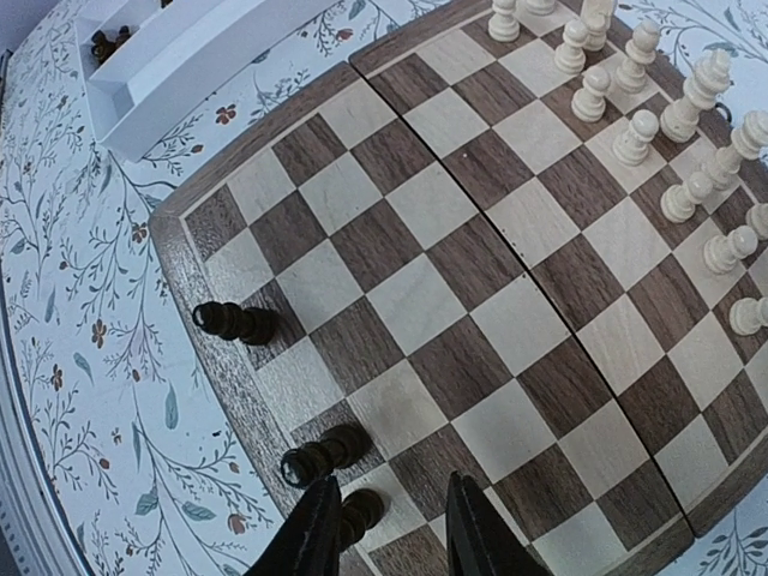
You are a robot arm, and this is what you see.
depth to the dark pawn at (225, 321) ... 14.0 cm
measured depth of the board at (414, 243) ... 16.6 cm
the dark pawn at (225, 321) width ... 1.3 cm
distance from the white tray at (180, 41) to the dark pawn at (225, 321) ... 27.7 cm
range to the white tray ... 27.0 cm
